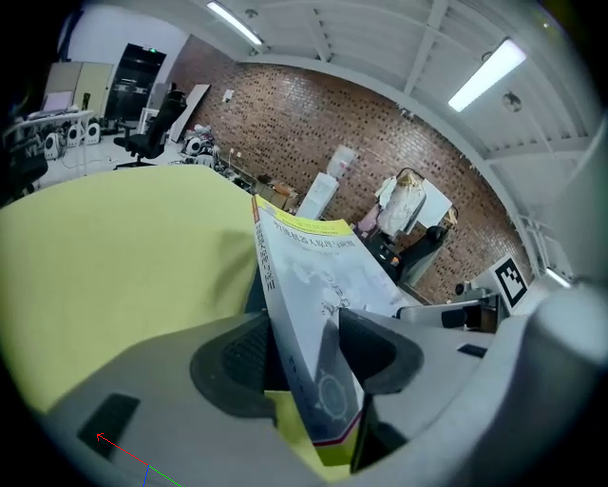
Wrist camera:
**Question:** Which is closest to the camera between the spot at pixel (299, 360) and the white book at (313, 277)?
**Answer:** The spot at pixel (299, 360)

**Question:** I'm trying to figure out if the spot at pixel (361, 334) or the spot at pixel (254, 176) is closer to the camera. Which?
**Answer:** The spot at pixel (361, 334)

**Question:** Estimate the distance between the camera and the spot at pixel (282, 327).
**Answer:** 9.2 cm

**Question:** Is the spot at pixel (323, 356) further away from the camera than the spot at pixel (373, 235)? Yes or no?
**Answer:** No

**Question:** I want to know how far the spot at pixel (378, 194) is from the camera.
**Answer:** 171.0 cm

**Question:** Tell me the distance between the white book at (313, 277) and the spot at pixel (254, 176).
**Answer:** 295.2 cm

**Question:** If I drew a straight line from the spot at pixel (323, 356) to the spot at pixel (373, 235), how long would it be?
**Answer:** 197.3 cm

